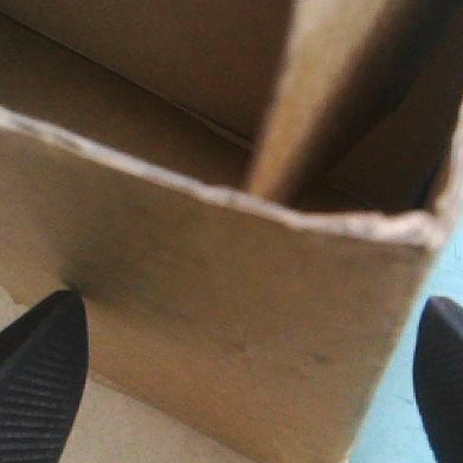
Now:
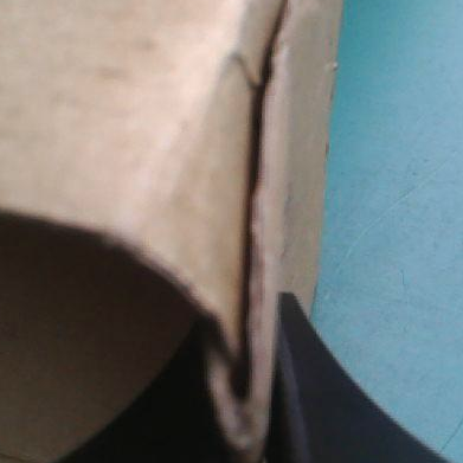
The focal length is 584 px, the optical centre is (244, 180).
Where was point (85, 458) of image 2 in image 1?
on the gripper
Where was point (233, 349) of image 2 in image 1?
moved
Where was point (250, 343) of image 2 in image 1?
moved
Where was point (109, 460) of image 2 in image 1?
on the gripper
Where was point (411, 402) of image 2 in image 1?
hidden
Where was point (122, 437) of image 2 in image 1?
on the gripper
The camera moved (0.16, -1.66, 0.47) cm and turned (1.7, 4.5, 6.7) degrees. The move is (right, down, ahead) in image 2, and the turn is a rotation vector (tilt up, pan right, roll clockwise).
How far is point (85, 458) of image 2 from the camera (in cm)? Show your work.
In image 1: it moves with the camera, so can't triangulate
Estimated depth ≈ 6.5 cm
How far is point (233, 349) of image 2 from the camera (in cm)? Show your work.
In image 1: it moved, so can't triangulate
Estimated depth ≈ 9.3 cm
